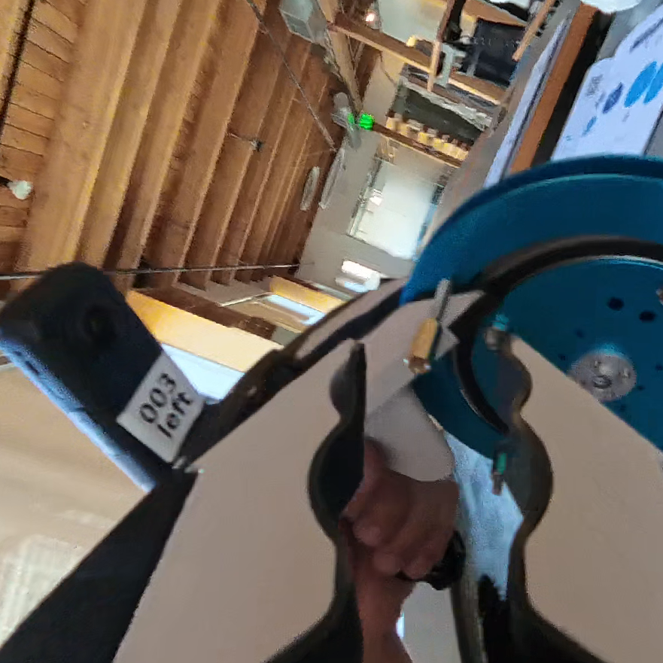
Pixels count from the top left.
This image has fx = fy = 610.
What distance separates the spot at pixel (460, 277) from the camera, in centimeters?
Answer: 17.4
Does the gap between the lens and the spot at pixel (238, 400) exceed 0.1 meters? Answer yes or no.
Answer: Yes.
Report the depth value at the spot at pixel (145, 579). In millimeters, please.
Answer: 77
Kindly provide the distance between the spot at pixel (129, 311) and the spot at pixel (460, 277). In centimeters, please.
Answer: 14.9
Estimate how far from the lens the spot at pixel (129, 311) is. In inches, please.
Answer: 10.5
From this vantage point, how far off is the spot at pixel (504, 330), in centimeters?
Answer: 17.5
